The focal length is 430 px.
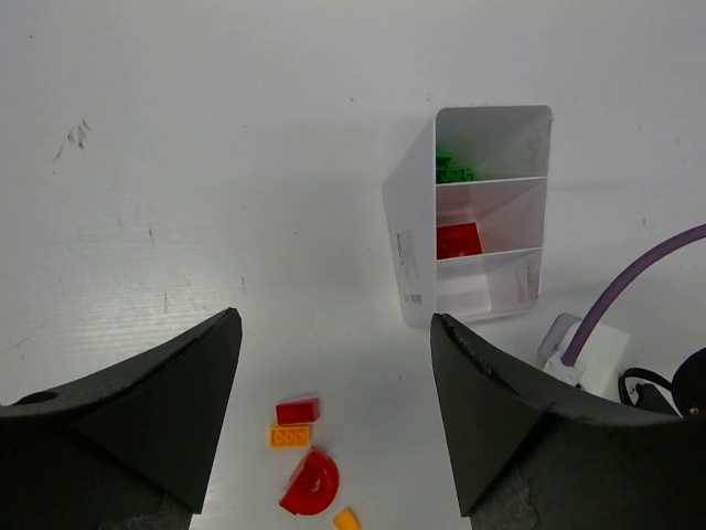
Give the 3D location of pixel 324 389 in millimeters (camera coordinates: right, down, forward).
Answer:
(-23, 105, 374)

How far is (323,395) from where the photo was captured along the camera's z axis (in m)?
0.373

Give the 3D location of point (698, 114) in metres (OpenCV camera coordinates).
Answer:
(0.423, -0.187, 0.520)

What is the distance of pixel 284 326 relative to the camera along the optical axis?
0.375m

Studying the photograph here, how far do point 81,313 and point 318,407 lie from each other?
20.8cm

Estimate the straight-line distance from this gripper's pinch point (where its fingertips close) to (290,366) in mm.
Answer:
236

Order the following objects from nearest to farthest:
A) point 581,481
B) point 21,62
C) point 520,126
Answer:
point 581,481 < point 520,126 < point 21,62

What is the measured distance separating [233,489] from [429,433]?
0.569 ft

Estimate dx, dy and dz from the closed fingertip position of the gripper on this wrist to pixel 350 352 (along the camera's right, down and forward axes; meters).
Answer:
(0.005, 0.058, 0.234)

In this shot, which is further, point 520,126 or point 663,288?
point 663,288

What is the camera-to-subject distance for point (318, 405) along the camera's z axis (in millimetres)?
370

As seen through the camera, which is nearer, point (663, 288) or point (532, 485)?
point (532, 485)

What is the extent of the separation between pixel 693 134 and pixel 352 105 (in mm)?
420

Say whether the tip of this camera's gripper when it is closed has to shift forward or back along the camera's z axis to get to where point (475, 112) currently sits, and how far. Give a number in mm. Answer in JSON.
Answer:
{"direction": "forward", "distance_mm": 152}

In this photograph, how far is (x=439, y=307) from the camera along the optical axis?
0.406 m

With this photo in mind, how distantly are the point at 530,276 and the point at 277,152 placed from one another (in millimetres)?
248

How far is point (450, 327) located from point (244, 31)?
1.304ft

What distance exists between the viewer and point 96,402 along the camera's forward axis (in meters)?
0.070

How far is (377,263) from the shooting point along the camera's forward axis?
40.2 cm

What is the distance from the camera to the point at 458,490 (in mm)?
113

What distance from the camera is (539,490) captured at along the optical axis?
0.065 m

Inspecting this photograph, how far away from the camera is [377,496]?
0.368 m

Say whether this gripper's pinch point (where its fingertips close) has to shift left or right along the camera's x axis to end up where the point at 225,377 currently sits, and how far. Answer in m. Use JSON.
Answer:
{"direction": "left", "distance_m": 0.033}

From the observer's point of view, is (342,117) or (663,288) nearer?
(342,117)

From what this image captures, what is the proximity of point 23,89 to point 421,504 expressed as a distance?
1.614ft

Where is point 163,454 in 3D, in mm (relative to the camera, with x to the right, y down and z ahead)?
(-40, 40, 91)

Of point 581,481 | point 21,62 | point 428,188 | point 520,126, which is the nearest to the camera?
point 581,481
